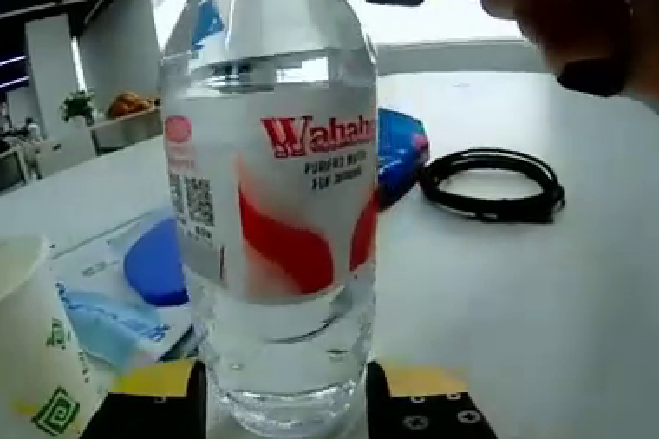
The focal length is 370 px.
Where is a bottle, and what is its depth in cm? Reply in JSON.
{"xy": [269, 56], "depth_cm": 7.7}
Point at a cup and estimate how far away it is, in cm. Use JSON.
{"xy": [2, 334], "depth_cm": 7.9}
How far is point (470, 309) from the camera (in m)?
0.172
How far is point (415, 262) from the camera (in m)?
0.224
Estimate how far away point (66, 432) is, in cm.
9.2
